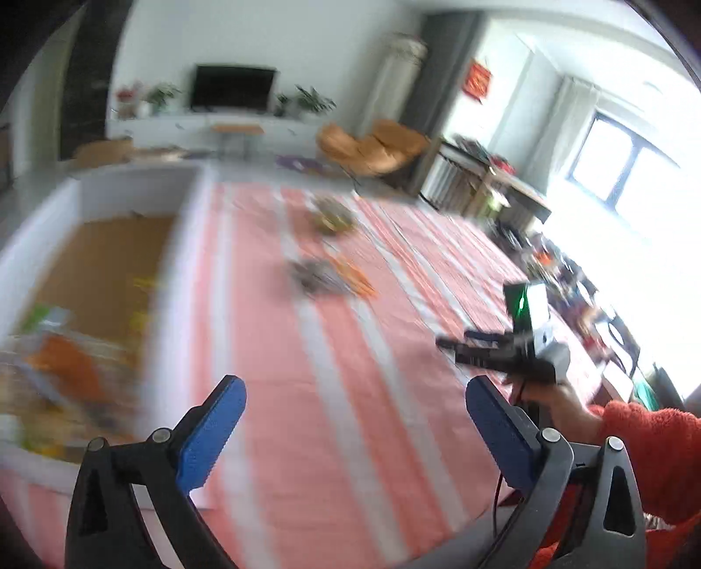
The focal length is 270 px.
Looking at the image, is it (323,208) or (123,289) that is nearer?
(123,289)

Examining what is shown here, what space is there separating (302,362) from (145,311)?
190mm

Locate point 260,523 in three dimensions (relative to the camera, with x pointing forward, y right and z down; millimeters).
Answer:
(144, -72, 169)

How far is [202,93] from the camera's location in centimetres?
174.8

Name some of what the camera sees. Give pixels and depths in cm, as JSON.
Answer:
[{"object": "white box", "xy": [184, 245], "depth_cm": 33.3}, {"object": "striped desk", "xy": [351, 394], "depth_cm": 25.9}]

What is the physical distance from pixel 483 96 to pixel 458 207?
1.25 metres

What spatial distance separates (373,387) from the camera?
274 millimetres

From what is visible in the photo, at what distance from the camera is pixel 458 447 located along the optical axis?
244 millimetres

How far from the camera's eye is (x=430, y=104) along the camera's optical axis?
80.93 inches

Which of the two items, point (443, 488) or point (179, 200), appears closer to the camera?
point (443, 488)

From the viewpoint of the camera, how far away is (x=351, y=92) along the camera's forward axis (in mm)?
2305

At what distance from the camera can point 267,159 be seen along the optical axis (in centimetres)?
228.6

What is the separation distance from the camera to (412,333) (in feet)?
1.16

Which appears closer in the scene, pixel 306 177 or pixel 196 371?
pixel 196 371

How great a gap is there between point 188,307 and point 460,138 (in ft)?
9.27

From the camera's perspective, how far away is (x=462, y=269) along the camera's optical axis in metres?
0.55

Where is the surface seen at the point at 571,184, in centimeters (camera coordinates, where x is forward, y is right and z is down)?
(222.2, 259.0, -140.1)

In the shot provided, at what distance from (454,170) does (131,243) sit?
8.092 ft
